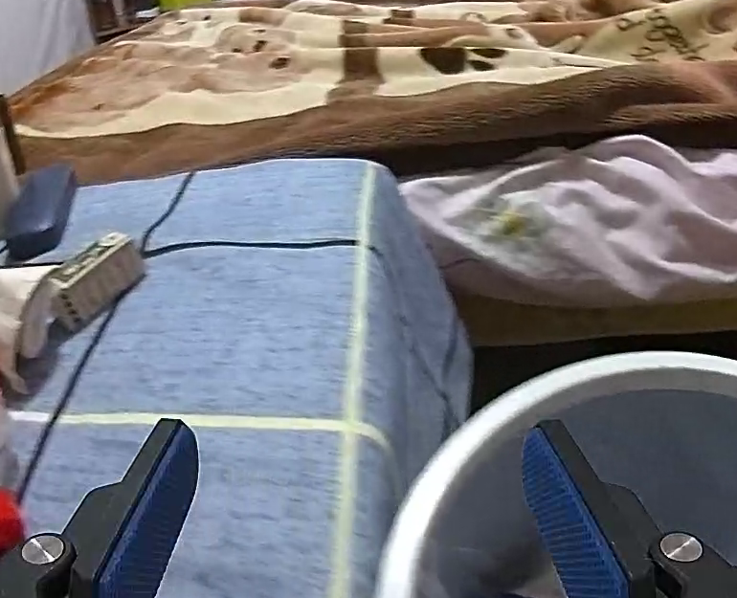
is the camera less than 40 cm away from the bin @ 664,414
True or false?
true
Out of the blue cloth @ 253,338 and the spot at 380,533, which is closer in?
the spot at 380,533
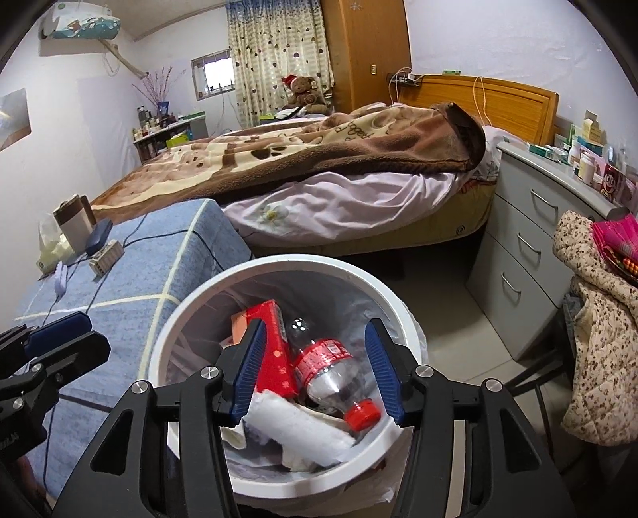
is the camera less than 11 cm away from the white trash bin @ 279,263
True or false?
false
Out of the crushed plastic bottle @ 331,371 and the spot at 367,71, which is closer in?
the crushed plastic bottle @ 331,371
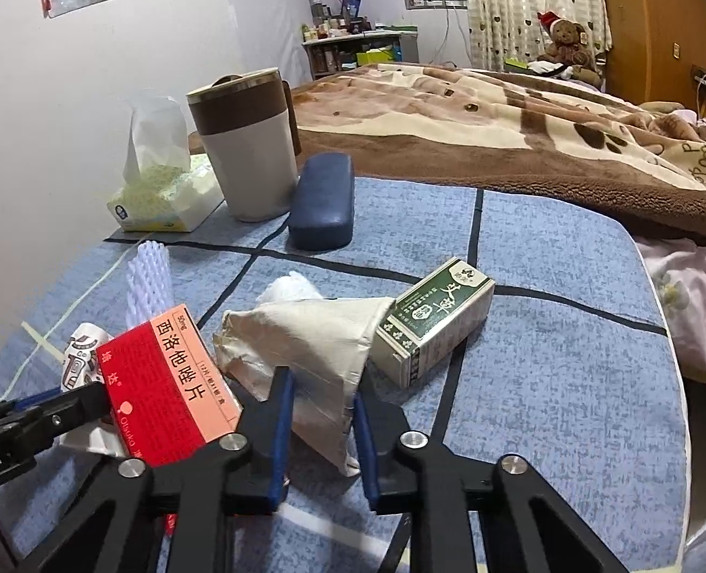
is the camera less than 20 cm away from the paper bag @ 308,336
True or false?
true
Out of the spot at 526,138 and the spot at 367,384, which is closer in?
the spot at 367,384
